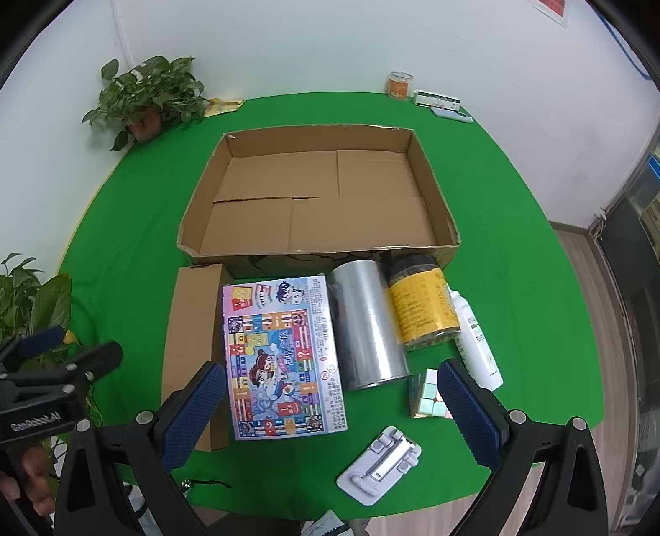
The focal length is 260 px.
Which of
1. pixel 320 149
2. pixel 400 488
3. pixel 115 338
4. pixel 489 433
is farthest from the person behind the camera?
pixel 320 149

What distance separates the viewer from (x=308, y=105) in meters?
0.694

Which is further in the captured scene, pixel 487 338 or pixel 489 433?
pixel 487 338

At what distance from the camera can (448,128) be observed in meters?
0.653

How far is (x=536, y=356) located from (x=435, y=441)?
0.233 meters

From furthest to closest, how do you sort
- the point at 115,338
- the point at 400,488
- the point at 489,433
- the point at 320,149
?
the point at 320,149 > the point at 115,338 > the point at 400,488 > the point at 489,433

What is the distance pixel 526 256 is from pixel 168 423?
22.87 inches

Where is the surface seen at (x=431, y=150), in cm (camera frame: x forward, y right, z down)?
(57.2, 25.4, -30.4)

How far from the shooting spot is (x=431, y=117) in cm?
68.2

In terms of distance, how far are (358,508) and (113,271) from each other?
0.602 m

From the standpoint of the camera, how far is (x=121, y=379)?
0.291 meters

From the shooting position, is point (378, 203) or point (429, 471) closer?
point (429, 471)

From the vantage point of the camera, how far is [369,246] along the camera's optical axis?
1.356 feet

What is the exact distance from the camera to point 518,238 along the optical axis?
43.5cm

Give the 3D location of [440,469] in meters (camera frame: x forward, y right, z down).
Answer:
(0.245, 0.152, 0.269)

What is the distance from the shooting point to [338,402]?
251 millimetres

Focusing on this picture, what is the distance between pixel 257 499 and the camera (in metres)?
0.224

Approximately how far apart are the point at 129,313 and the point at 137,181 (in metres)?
0.413

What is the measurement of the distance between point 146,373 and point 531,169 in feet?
5.896

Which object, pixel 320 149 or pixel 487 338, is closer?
pixel 487 338

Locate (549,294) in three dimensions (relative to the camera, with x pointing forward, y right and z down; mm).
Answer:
(369, 433, 40)

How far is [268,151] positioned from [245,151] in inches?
2.18

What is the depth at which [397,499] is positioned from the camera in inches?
8.86
